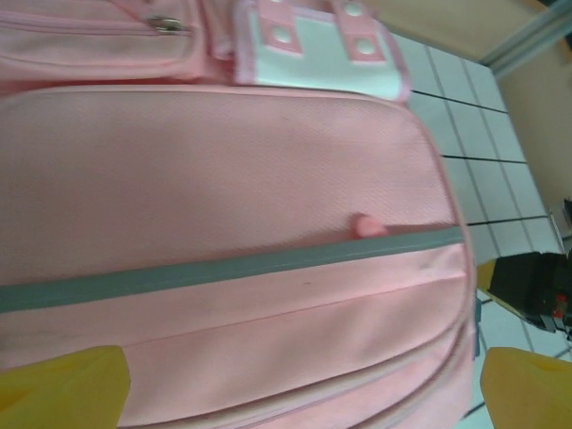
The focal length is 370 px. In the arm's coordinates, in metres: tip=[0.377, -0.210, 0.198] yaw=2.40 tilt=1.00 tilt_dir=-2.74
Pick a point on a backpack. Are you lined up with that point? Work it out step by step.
Backpack: pixel (236, 189)
Going straight down, the gripper lands at: (214, 372)
Gap right in the image ≈ 0.002 m
Gap up in the image ≈ 0.078 m
Image right, in the arm's axes = (cos(yaw), sin(yaw)) = (cos(2.40), sin(2.40)) = (-0.737, 0.675)
Image up, in the arm's axes = (-sin(yaw), cos(yaw)) = (-0.675, -0.737)
Move = gap right × image right + gap up × image up = 0.002 × (-0.737, 0.675) + 0.078 × (-0.675, -0.737) = (-0.054, -0.056) m
Goal = tip + move = (0.377, -0.210) + (-0.054, -0.056) = (0.323, -0.266) m
Distance to move = √((-0.054)² + (-0.056)²) = 0.078 m
Lined up (within 0.02 m)? 0.078 ≥ 0.02, so no
